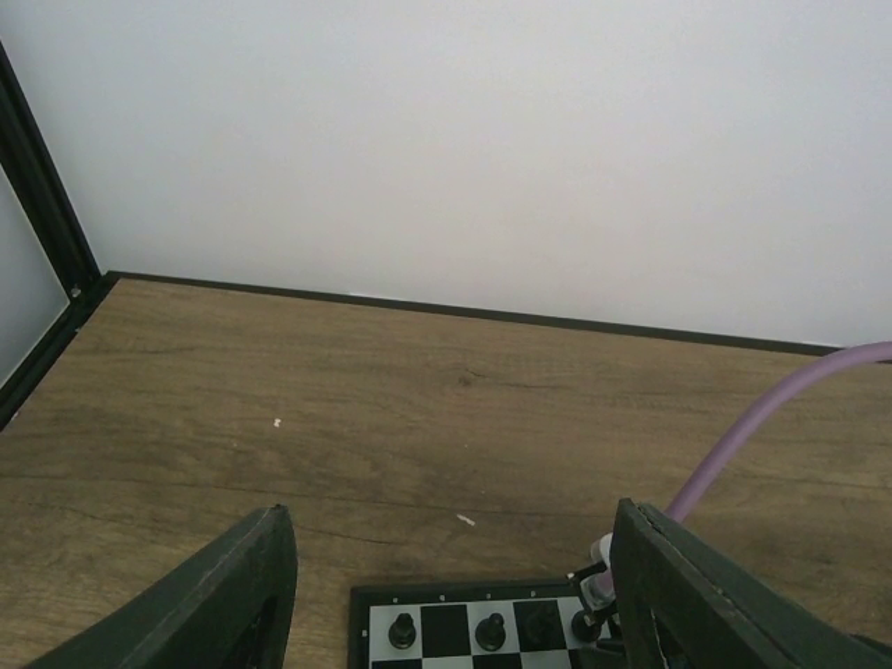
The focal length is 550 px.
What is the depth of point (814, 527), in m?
0.46
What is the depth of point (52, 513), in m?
0.39
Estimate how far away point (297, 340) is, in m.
0.55
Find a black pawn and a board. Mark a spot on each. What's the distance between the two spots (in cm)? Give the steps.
Black pawn: at (491, 627), depth ~ 34.9 cm
Board: at (448, 612), depth ~ 36.1 cm
Gap in the image plane ~ 2.8 cm
Depth gap = 36.1 - 34.9 = 1.2 cm
Distance = sqrt(gap in the image plane**2 + depth gap**2) = sqrt(2.8**2 + 1.2**2) = 3.0 cm
